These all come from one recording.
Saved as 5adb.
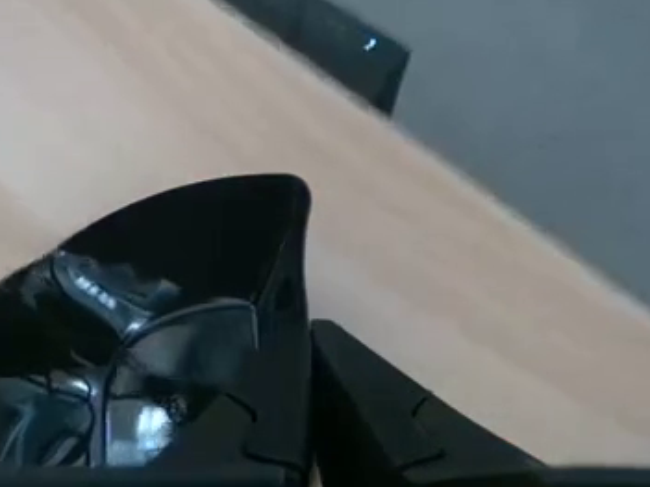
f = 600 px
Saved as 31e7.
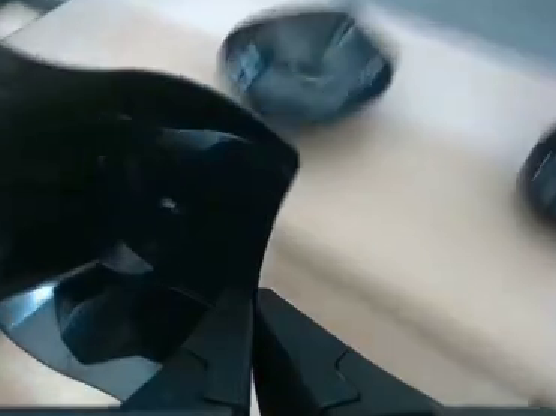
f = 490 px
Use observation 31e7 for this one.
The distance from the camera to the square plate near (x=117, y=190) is 4.6 inches.
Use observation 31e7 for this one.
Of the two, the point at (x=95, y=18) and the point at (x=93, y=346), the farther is the point at (x=95, y=18).
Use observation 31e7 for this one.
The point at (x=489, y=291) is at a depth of 8.8 inches.
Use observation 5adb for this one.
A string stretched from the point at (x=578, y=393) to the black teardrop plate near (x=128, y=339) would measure 4.5 inches.
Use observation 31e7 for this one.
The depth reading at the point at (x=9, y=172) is 4.7 inches.
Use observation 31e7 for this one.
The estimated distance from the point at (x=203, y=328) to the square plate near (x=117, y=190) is 2.0 inches.
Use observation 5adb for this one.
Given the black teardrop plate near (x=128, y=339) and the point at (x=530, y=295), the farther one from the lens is the point at (x=530, y=295).
